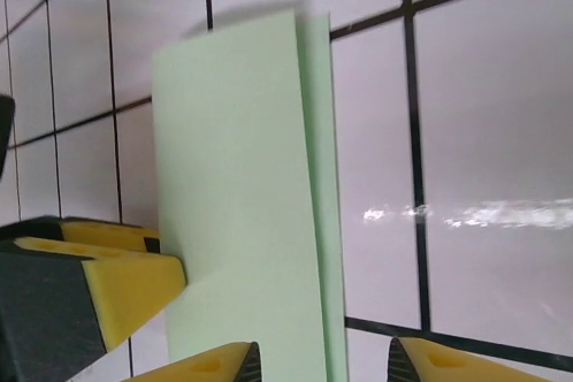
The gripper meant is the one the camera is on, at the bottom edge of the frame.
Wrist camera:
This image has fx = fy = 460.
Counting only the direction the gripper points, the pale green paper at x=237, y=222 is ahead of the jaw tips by 3.8 in.
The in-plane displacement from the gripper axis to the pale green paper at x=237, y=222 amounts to 1.4 in left and 0.9 in down.
